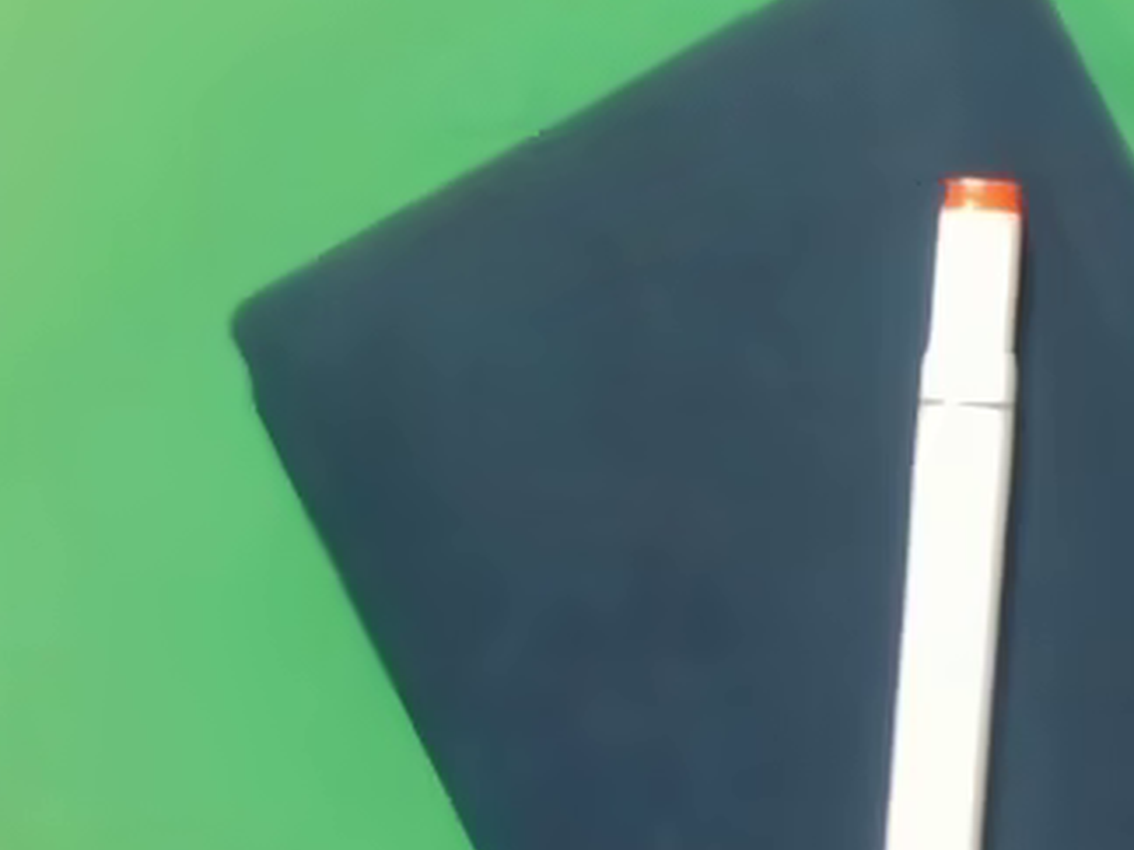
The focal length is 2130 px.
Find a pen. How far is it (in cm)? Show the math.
Position in the image: (950, 645)
Edges: (901, 644), (996, 651)
Span in the image = √((996 - 901)² + (651 - 644)²) = 95 px
Physical span ≈ 1.6 cm
Distance from the camera = focal length × physical span / span in the image = 2130 × 1.6 / 95 = 35.9 cm
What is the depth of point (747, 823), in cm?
37.9
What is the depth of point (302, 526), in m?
0.397
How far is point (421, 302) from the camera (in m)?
0.393
